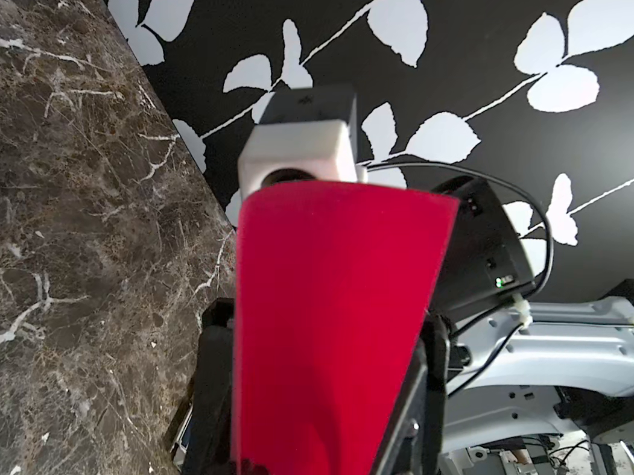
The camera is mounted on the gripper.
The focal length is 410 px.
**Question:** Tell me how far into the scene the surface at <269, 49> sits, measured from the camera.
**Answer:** 683 millimeters

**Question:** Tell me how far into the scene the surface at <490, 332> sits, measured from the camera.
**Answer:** 291 millimeters

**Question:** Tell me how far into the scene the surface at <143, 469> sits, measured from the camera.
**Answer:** 340 millimeters

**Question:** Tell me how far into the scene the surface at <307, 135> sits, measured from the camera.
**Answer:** 116 millimeters

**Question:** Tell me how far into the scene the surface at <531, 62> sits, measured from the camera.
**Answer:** 663 millimeters

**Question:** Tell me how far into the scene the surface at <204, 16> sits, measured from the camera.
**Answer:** 672 millimeters

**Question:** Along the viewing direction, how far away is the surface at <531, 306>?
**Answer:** 333 millimeters

